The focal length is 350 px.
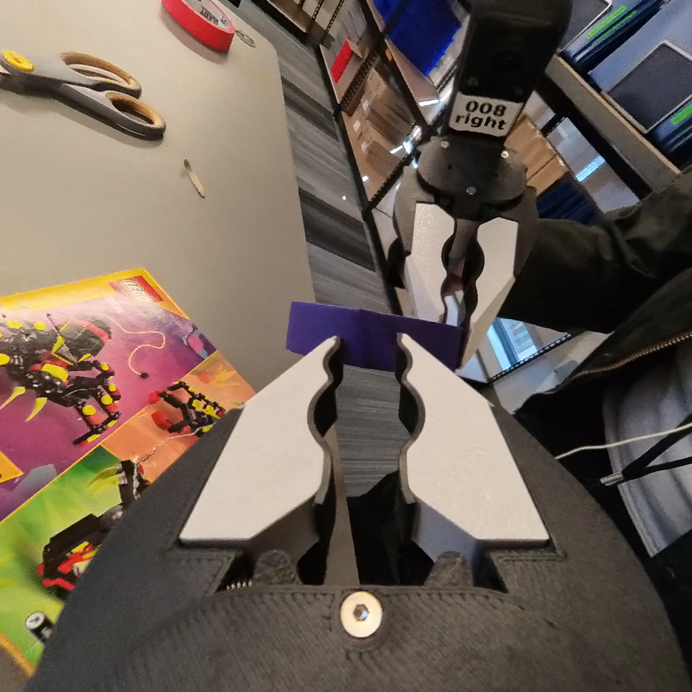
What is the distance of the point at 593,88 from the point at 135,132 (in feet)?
5.495

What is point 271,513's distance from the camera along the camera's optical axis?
0.067 meters

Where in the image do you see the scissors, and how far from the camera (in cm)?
(90, 88), 34.9 cm

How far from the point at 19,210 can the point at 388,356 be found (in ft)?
0.899

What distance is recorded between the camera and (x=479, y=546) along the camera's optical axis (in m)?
0.059

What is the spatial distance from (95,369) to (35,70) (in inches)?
11.62

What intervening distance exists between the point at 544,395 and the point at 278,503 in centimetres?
50.3

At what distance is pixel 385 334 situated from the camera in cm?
15.2

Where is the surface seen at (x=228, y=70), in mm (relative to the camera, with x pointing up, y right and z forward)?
(406, -169, 570)

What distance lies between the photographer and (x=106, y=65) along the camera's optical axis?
0.385 meters

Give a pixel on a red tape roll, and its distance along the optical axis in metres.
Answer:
(196, 11), 0.540 metres

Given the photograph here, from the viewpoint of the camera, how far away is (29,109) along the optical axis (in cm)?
31.3

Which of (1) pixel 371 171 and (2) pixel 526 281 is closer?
(2) pixel 526 281

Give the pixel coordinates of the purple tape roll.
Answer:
[424,342]

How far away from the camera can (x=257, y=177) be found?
1.496 ft

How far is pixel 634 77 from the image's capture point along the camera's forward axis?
118.9 cm

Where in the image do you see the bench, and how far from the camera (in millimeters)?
(135, 215), 313 millimeters

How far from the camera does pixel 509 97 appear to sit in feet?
0.674

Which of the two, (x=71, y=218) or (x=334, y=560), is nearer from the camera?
(x=334, y=560)

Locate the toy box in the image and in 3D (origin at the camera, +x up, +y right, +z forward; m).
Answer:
[90,359], at (-0.008, -0.127, 0.187)

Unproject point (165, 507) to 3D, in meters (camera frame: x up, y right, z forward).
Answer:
(-0.033, -0.035, 0.071)

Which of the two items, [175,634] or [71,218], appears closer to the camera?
[175,634]
